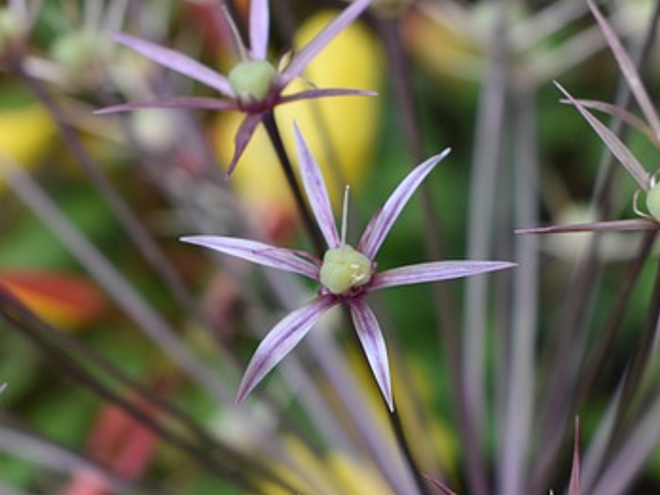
| depth to the purple petal located at (260, 255) | 23.8 centimeters. |
| depth to the narrow pointed petal located at (435, 272) | 23.3 centimeters. |
| depth to pixel (516, 410) | 35.0 centimeters. |
